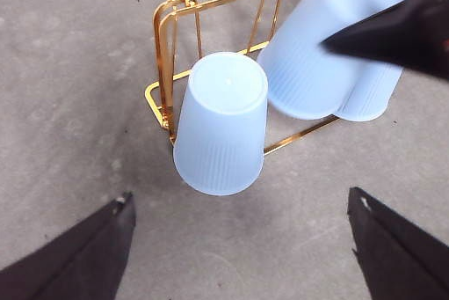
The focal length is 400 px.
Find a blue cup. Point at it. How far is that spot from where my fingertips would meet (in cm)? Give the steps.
Where the fingertips would meet: pixel (246, 202), depth ~ 12.3 cm
Blue cup: pixel (221, 127), depth ~ 27.8 cm
Ahead = object depth - fingertip depth = 27.8 - 12.3 = 15.5 cm
Right of the fingertips ~ -1.6 cm
Down from the fingertips ~ -1.5 cm
Distance = sqrt(ahead**2 + right**2 + down**2) = sqrt(15.5**2 + (-1.6)**2 + (-1.5)**2) = 15.7 cm
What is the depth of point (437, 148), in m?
0.458
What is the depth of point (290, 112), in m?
0.344
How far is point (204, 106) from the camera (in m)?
0.269
